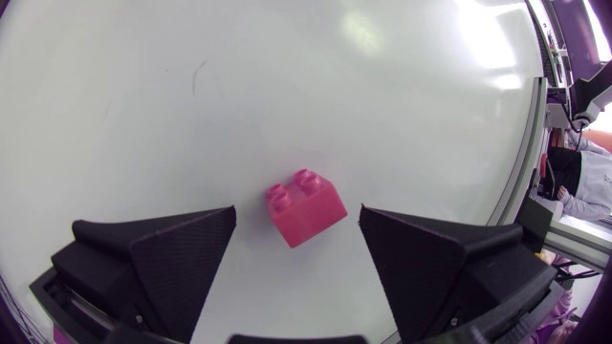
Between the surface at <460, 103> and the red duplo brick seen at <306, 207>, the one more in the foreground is the red duplo brick seen at <306, 207>.
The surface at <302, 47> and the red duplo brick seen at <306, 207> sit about 9.2 cm from each other.
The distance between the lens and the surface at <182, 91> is 10.6 cm.
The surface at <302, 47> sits 11.9 cm from the camera.
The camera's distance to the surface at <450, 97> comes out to 15.4 cm.
